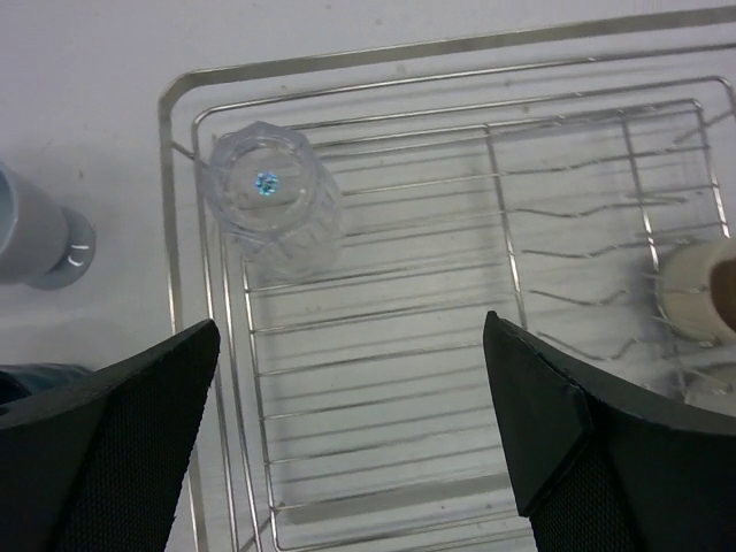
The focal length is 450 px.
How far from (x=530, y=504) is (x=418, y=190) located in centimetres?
27.8

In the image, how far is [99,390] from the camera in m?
0.091

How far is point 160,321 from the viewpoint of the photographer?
336 millimetres

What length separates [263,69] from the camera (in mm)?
248

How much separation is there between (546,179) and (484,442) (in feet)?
0.687

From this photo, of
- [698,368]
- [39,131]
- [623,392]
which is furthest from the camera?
[39,131]

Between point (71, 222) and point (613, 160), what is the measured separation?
423mm

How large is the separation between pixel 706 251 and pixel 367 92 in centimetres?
27.1

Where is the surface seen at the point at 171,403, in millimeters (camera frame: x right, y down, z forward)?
(-53, 32, 115)

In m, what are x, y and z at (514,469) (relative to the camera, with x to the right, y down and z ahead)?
(0.036, 0.049, 0.115)

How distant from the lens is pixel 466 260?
0.347 m

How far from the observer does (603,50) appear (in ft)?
1.224

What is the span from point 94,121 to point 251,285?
0.186 meters

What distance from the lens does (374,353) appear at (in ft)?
1.105

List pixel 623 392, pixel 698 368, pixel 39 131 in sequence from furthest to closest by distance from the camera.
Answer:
pixel 39 131 > pixel 698 368 > pixel 623 392

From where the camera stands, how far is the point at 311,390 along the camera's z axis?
1.090 feet

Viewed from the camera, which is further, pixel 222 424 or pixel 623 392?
pixel 222 424

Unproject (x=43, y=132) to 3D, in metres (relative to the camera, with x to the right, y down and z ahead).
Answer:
(-0.264, -0.117, 0.353)

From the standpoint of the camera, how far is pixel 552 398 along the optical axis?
0.310 feet

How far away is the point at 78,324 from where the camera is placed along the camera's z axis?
334 millimetres

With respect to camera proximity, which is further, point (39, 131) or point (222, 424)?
point (39, 131)

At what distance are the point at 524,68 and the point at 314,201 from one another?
244 mm

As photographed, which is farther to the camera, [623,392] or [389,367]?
[389,367]
